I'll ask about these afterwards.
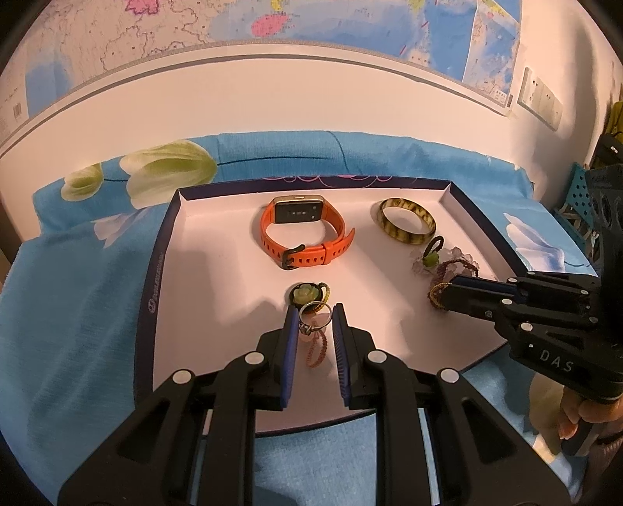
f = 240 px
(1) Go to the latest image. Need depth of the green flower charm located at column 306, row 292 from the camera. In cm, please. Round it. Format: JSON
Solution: {"answer_cm": 15}
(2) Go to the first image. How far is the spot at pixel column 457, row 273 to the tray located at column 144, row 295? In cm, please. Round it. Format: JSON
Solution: {"answer_cm": 23}
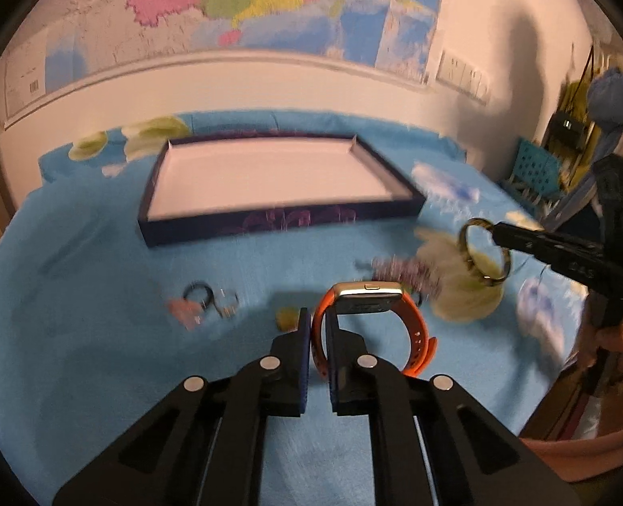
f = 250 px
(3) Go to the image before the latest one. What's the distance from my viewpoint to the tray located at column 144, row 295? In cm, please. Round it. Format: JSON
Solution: {"answer_cm": 11}
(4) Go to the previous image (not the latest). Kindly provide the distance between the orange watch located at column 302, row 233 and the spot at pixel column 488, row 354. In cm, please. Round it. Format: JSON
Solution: {"answer_cm": 18}
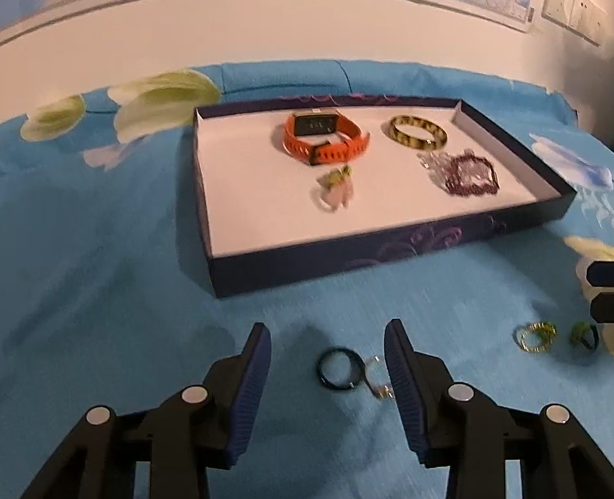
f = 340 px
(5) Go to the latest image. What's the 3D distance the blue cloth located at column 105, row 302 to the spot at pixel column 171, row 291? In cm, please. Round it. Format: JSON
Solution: {"answer_cm": 4}
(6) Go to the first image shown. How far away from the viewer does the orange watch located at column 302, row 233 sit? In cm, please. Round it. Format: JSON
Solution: {"answer_cm": 20}
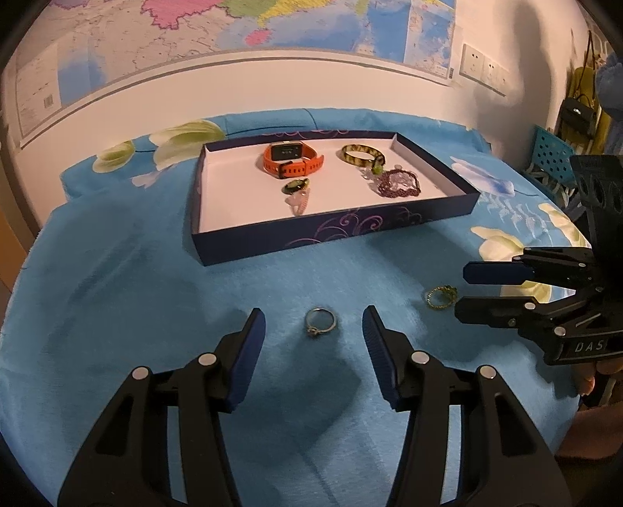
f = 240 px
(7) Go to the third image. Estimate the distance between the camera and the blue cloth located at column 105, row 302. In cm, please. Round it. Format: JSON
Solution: {"answer_cm": 16}
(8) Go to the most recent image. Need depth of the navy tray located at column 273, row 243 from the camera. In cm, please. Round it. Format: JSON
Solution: {"answer_cm": 18}
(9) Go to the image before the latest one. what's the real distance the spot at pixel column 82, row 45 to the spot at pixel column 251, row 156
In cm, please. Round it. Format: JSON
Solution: {"answer_cm": 24}
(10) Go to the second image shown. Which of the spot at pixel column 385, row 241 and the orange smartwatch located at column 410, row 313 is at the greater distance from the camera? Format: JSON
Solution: {"answer": "spot at pixel column 385, row 241"}
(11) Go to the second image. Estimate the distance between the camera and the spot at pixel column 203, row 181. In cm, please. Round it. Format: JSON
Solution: {"answer_cm": 26}
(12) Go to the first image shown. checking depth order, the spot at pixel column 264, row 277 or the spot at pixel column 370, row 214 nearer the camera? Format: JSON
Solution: {"answer": "spot at pixel column 264, row 277"}
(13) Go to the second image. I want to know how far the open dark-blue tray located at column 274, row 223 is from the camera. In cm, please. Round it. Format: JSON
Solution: {"answer_cm": 21}
